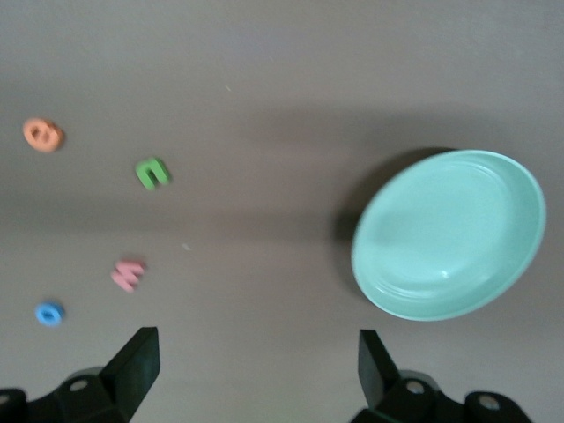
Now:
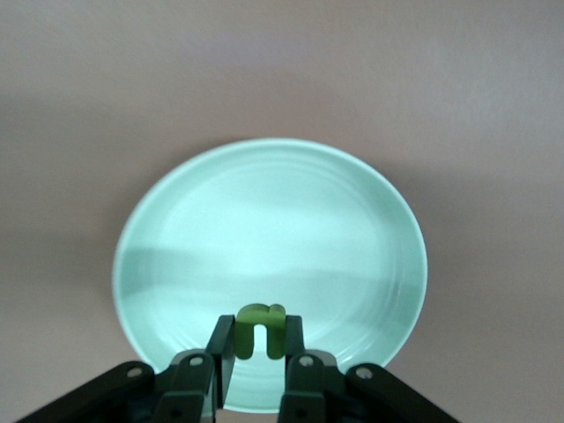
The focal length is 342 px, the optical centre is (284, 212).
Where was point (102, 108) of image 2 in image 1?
[343, 139]
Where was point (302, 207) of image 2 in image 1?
[461, 187]
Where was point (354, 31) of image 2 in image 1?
[502, 73]
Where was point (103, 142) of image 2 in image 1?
[341, 159]
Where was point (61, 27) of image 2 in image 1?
[325, 94]
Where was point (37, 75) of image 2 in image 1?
[307, 123]
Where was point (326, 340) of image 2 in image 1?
[467, 271]
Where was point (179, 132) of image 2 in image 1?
[387, 148]
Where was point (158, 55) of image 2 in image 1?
[380, 103]
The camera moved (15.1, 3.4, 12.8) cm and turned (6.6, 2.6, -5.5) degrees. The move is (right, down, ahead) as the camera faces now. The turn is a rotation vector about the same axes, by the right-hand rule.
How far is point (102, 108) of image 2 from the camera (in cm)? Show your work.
Match in image 1: (343, 139)
Lens distortion: small
Without the rotation = (343, 139) rotated by (-6.6, -2.6, 5.5) degrees = (331, 185)
Disparity in x = 331 - 102 = 229 px
Pixels from centre = 331 - 284 = 47 px
Depth = (focal length · move right - pixels from centre · move ahead) / disparity = (342 · 15.1 - 47 · 12.8) / 229 = (5164.2 - 601.6) / 229 = 4562.6 / 229 = 19.9 cm
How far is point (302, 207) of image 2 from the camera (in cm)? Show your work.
Match in image 1: (461, 187)
Lens distortion: small
Without the rotation = (461, 187) rotated by (-6.6, -2.6, 5.5) degrees = (442, 243)
Disparity in x = 442 - 302 = 140 px
Pixels from centre = 442 - 284 = 158 px
Depth = (focal length · move right - pixels from centre · move ahead) / disparity = (342 · 15.1 - 158 · 12.8) / 140 = (5164.2 - 2022.4) / 140 = 3141.8 / 140 = 22.4 cm
